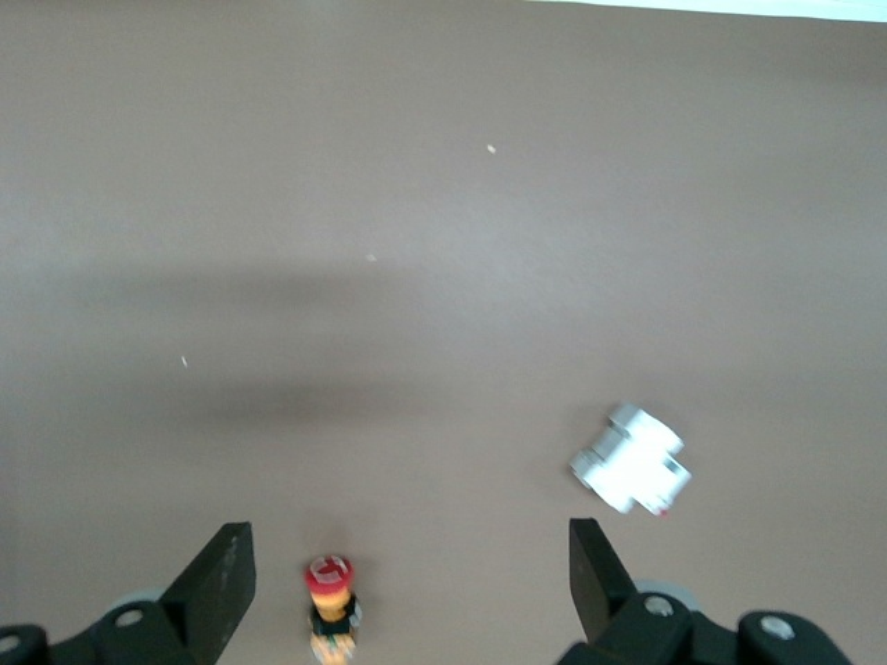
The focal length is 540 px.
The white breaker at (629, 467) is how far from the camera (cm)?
The white breaker at (629, 467) sits about 42.4 cm away.
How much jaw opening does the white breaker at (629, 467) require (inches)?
Around 2.9 in across.
